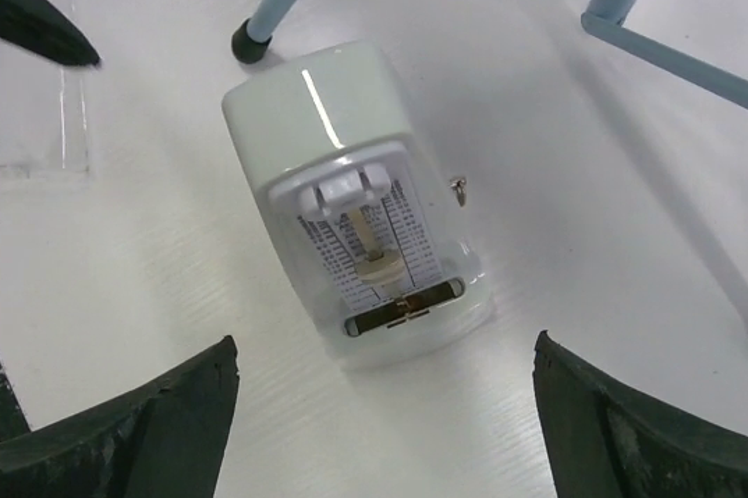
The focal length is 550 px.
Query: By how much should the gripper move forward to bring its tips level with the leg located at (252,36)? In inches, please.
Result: 8.6 inches
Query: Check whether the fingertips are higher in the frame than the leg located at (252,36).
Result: no
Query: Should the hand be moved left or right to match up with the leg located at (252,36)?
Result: left
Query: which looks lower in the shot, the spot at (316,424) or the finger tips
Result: the spot at (316,424)
